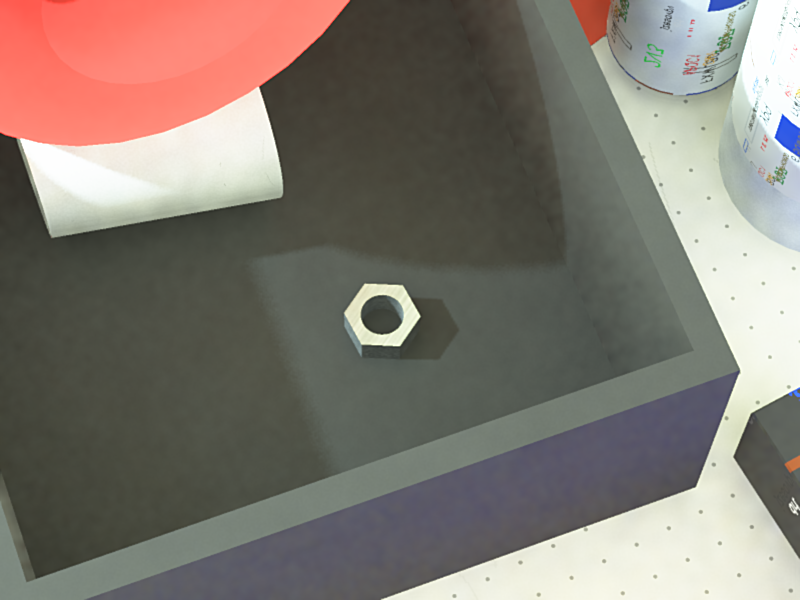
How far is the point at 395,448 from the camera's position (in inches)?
36.45

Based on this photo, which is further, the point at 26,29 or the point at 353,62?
the point at 353,62

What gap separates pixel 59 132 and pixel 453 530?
20.1 centimetres

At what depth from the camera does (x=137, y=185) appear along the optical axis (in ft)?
2.970

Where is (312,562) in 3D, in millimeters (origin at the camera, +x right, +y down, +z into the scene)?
(-30, 91, 832)

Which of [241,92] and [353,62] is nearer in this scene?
[241,92]

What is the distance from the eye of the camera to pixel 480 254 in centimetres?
95.9

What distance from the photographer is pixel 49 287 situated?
95.1 centimetres

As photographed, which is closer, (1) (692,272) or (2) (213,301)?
(1) (692,272)

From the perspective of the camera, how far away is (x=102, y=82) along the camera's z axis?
893 millimetres

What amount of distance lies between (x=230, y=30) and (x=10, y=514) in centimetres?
19.4

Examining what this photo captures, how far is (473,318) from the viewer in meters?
0.948

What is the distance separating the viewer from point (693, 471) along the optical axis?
0.903 m

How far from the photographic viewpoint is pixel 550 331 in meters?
0.946

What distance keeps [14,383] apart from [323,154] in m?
0.156

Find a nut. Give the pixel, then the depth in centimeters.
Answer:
(388, 301), 94.2 centimeters

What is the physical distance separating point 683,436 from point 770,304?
0.387ft

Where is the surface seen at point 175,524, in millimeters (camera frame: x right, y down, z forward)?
(-85, 85, 912)
